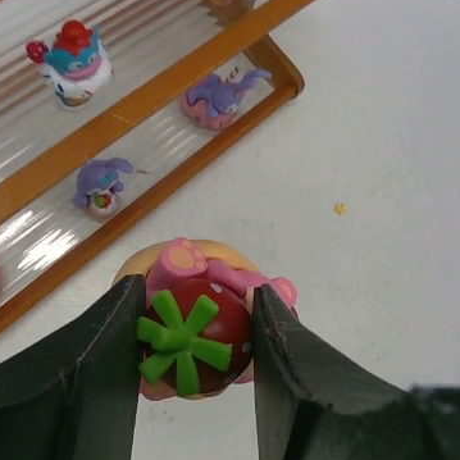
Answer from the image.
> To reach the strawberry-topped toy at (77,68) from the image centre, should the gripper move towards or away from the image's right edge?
Away from.
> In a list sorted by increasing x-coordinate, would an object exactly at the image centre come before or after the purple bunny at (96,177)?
After.
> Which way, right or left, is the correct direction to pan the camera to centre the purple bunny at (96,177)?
Left.
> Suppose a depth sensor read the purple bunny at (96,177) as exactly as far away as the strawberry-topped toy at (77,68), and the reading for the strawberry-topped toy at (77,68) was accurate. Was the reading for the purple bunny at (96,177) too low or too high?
Too low.
